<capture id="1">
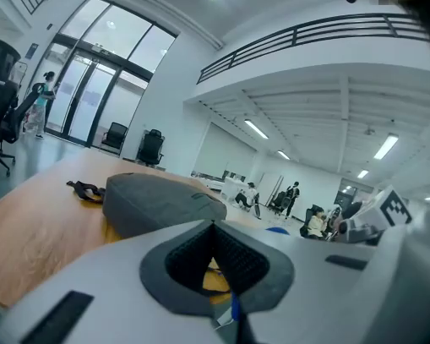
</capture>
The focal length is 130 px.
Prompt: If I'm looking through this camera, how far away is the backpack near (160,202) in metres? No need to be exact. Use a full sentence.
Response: Seen from the camera, the backpack near (160,202) lies at a depth of 0.3 m.

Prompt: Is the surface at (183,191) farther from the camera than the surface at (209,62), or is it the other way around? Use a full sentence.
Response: In this photo, of the surface at (183,191) and the surface at (209,62), the more distant one is the surface at (209,62).

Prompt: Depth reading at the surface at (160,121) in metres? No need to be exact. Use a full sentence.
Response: As far as I can tell, the surface at (160,121) is 3.4 m from the camera.

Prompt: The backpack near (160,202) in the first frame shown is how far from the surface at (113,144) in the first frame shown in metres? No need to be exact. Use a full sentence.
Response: distance from the surface at (113,144) in the first frame shown to the backpack near (160,202) in the first frame shown is roughly 3.6 m

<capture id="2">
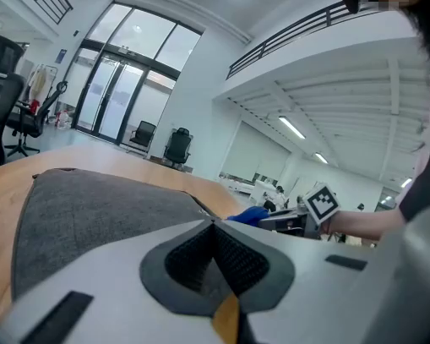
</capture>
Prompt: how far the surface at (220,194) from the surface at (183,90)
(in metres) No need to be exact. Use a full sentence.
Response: The segment joining the surface at (220,194) and the surface at (183,90) has a length of 3.5 m.

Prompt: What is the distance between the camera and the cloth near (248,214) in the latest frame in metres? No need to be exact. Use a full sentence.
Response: The scene depth at the cloth near (248,214) in the latest frame is 0.3 m.

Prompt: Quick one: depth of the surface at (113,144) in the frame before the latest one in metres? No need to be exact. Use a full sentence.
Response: The surface at (113,144) in the frame before the latest one appears at a camera distance of 2.7 m.

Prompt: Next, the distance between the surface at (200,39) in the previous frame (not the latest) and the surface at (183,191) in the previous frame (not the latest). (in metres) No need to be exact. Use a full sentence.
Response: The real-world distance between the surface at (200,39) in the previous frame (not the latest) and the surface at (183,191) in the previous frame (not the latest) is approximately 5.4 m.

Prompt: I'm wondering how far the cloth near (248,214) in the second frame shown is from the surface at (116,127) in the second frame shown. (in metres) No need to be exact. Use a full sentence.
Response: Going straight from the surface at (116,127) in the second frame shown to the cloth near (248,214) in the second frame shown covers 4.2 m.

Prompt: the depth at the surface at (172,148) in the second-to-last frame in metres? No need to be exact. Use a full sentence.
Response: From the lens, the surface at (172,148) in the second-to-last frame is about 3.9 m away.

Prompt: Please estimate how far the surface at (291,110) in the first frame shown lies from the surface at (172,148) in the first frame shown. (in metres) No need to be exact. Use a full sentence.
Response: The straight-line distance between the surface at (291,110) in the first frame shown and the surface at (172,148) in the first frame shown is 3.4 m.

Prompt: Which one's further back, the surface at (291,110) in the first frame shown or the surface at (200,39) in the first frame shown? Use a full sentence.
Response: Looking at the surface at (291,110) in the first frame shown and the surface at (200,39) in the first frame shown, the one further back is the surface at (200,39) in the first frame shown.

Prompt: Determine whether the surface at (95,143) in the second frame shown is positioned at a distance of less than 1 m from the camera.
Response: Yes

